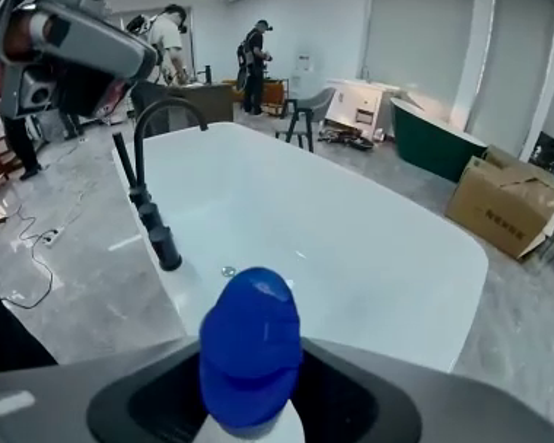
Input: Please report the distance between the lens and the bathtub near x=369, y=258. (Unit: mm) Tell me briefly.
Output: Looking through the camera, the bathtub near x=369, y=258 is about 826 millimeters away.
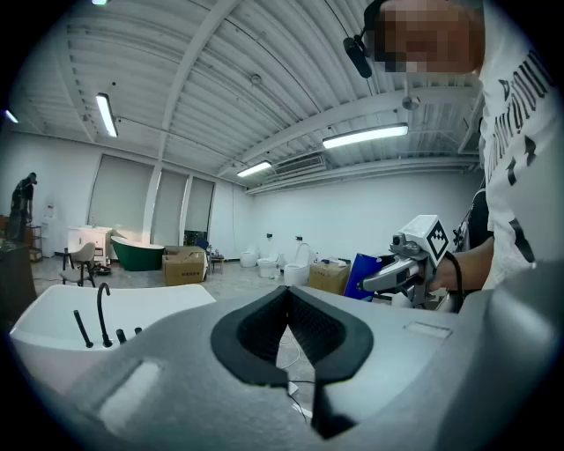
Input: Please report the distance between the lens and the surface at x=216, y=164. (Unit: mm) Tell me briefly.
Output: Looking through the camera, the surface at x=216, y=164 is about 3569 millimeters away.
